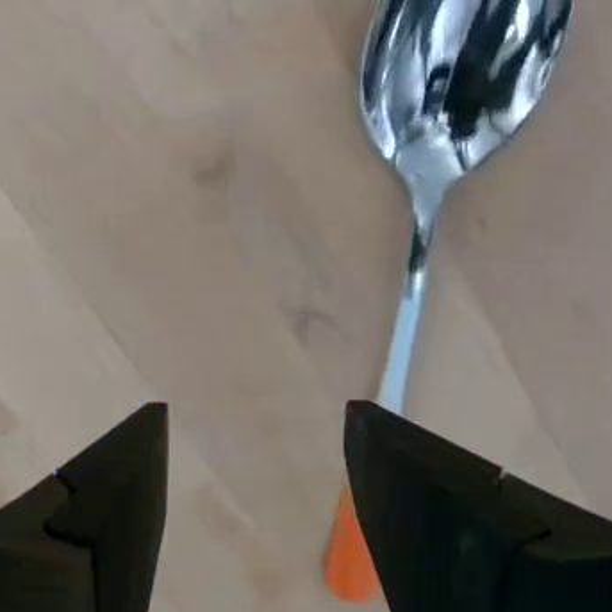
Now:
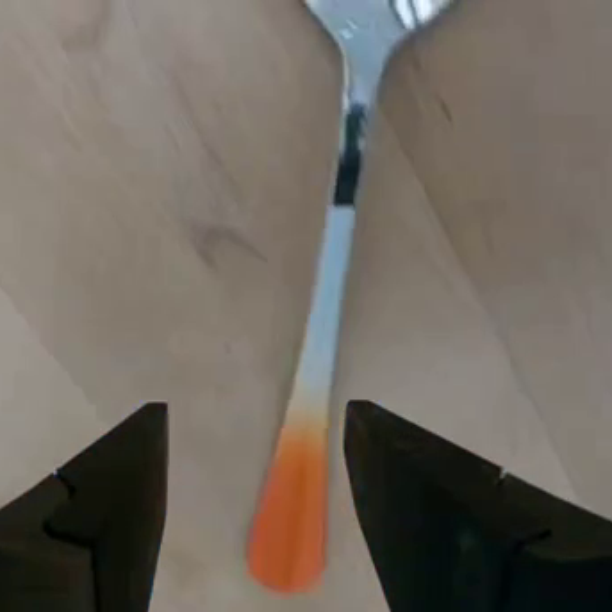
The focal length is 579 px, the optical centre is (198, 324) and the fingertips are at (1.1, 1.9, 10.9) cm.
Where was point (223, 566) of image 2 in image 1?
[305, 582]
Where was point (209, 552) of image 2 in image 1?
[293, 570]
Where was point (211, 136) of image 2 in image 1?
[306, 246]
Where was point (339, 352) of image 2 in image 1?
[406, 405]
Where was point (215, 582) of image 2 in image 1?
[295, 595]
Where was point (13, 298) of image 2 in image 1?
[139, 368]
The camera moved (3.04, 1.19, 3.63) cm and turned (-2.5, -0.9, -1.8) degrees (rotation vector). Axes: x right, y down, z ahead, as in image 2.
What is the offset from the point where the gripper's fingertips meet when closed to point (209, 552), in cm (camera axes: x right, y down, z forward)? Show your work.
In image 1: (293, 570)
Lens distortion: small
Without the rotation = (293, 570) rotated by (2.5, 0.9, 1.8) degrees = (293, 544)
Parallax in x = 293 − 209 = 84 px
Pixels from centre = 293 − 198 = 95 px
Depth = (focal length × move right − pixels from centre × move ahead) ÷ parallax = (579 × 3.04 − 95 × 3.63) ÷ 84 = (1760.16 − 344.85) ÷ 84 = 1415.31 ÷ 84 = 16.8 cm
Right of the camera = (x − centre x) × depth ÷ focal length = (209 − 198) × 16.8 ÷ 579 = 0.3 cm
Down from the camera = (y − centre y) × depth ÷ focal length = (552 − 324) × 16.8 ÷ 579 = 6.6 cm
From the fingertips = (right, down, depth) − fingertips = (0.3, 6.6, 16.8) − (1.1, 1.9, 10.9) = (-0.8, 4.7, 5.9) cm
Between the fingers? no
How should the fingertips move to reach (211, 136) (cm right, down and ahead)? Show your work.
In image 1: (306, 246)
Lens distortion: small
Without the rotation = (306, 246) rotated by (2.5, 0.9, 1.8) degrees = (319, 223)
Parallax in x = 319 − 211 = 108 px
Pixels from centre = 319 − 198 = 121 px
Depth = (focal length × move right − pixels from centre × move ahead) ÷ parallax = (579 × 3.04 − 121 × 3.63) ÷ 108 = (1760.16 − 439.23) ÷ 108 = 1320.93 ÷ 108 = 12.2 cm
Right of the camera = (x − centre x) × depth ÷ focal length = (211 − 198) × 12.2 ÷ 579 = 0.3 cm
Down from the camera = (y − centre y) × depth ÷ focal length = (136 − 324) × 12.2 ÷ 579 = -4.0 cm
From the fingertips = (right, down, depth) − fingertips = (0.3, -4.0, 12.2) − (1.1, 1.9, 10.9) = (-0.8, -5.9, 1.3) cm
Between the fingers? no
